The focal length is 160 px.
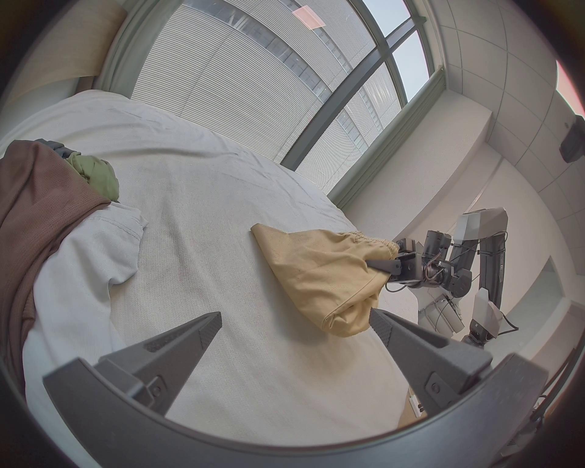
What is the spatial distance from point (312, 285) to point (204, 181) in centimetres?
35.2

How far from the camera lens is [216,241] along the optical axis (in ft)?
0.840

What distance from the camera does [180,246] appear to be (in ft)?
0.665

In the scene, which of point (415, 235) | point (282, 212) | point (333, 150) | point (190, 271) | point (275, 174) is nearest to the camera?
point (190, 271)

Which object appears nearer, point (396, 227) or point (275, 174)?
point (275, 174)

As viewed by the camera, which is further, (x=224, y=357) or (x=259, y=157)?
(x=259, y=157)

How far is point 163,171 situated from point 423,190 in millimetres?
2320

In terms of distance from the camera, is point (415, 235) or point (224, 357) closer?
point (224, 357)

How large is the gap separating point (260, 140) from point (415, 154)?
1.912 meters

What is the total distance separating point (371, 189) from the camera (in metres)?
1.944

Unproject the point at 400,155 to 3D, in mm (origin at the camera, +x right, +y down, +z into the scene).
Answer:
(1425, -1045, 1705)

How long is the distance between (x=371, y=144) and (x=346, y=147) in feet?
1.231

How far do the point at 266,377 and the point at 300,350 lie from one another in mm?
69

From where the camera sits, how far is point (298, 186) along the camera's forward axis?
991 mm

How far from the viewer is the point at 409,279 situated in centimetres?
25.0

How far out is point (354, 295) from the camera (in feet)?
0.656

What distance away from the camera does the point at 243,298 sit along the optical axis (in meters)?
0.214

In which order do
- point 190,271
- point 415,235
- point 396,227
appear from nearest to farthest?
point 190,271, point 396,227, point 415,235

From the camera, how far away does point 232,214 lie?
0.342 meters

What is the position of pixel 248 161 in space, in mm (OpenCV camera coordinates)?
(-220, -366, 733)

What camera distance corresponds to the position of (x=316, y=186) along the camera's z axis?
151.7 centimetres

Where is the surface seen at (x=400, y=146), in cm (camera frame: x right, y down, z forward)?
(144.7, -118.4, 168.8)

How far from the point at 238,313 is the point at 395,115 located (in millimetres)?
2451
